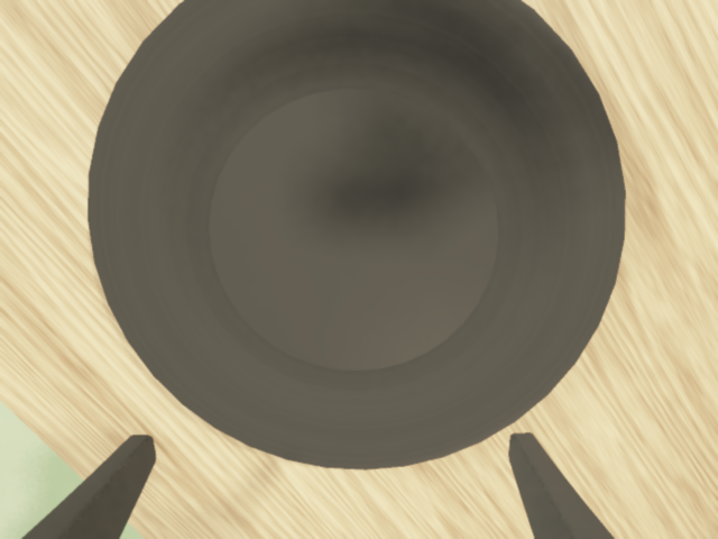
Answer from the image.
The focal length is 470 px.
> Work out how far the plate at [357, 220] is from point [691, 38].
7.0 in.
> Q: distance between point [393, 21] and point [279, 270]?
5.3 in.
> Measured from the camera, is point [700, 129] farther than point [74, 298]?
No.
